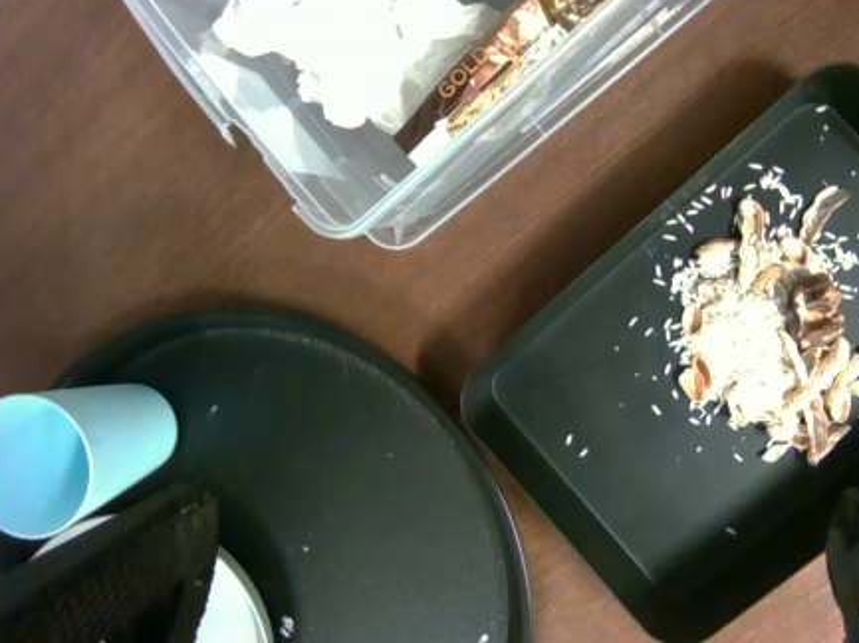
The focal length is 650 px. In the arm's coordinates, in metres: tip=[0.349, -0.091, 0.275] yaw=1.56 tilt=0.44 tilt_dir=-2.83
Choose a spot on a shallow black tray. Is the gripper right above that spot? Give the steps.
Shallow black tray: at (368, 530)
Spot straight below the gripper: (590, 337)
Error right in the image ≈ -0.136 m
Error up in the image ≈ -0.122 m
Image right, in the arm's axes = (cos(yaw), sin(yaw)) = (cos(1.56), sin(1.56)) = (0.011, 1.000)
Image up, in the arm's axes = (-sin(yaw), cos(yaw)) = (-1.000, 0.011)
Move = error right · image right + error up · image up = -0.136 · (0.011, 1.000) + (-0.122) · (-1.000, 0.011) = (0.121, -0.137) m
New position = tip + move = (0.349, -0.091) + (0.121, -0.137) = (0.470, -0.228) m
Distance to move = √(0.121² + (-0.137)²) = 0.183 m
Lined up (within 0.02 m)? 0.183 ≥ 0.02, so no
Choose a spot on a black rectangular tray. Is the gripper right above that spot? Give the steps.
Black rectangular tray: at (693, 522)
Spot straight below the gripper: (590, 337)
Error right in the image ≈ 0.059 m
Error up in the image ≈ -0.105 m
Image right, in the arm's axes = (cos(yaw), sin(yaw)) = (cos(1.56), sin(1.56)) = (0.011, 1.000)
Image up, in the arm's axes = (-sin(yaw), cos(yaw)) = (-1.000, 0.011)
Move = error right · image right + error up · image up = 0.059 · (0.011, 1.000) + (-0.105) · (-1.000, 0.011) = (0.106, 0.058) m
New position = tip + move = (0.349, -0.091) + (0.106, 0.058) = (0.455, -0.033) m
Distance to move = √(0.106² + 0.058²) = 0.121 m
Lined up (within 0.02 m)? 0.121 ≥ 0.02, so no
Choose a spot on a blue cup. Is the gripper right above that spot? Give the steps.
Blue cup: at (62, 445)
Spot straight below the gripper: (590, 337)
Error right in the image ≈ -0.302 m
Error up in the image ≈ -0.064 m
Image right, in the arm's axes = (cos(yaw), sin(yaw)) = (cos(1.56), sin(1.56)) = (0.011, 1.000)
Image up, in the arm's axes = (-sin(yaw), cos(yaw)) = (-1.000, 0.011)
Move = error right · image right + error up · image up = -0.302 · (0.011, 1.000) + (-0.064) · (-1.000, 0.011) = (0.061, -0.303) m
New position = tip + move = (0.349, -0.091) + (0.061, -0.303) = (0.410, -0.394) m
Distance to move = √(0.061² + (-0.303)²) = 0.309 m
Lined up (within 0.02 m)? 0.309 ≥ 0.02, so no
